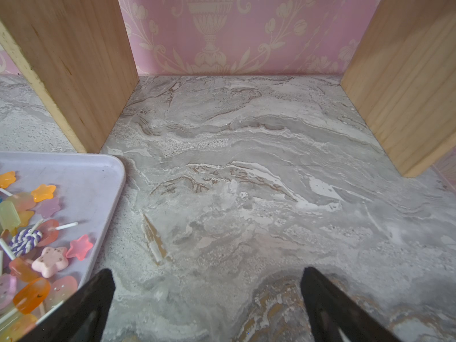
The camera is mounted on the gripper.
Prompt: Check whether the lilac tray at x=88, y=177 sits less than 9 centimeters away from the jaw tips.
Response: No

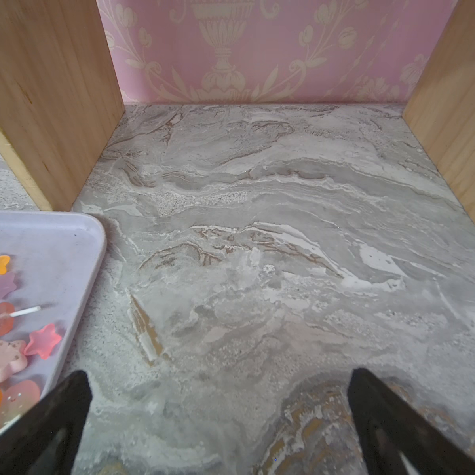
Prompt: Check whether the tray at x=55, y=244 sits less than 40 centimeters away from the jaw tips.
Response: Yes

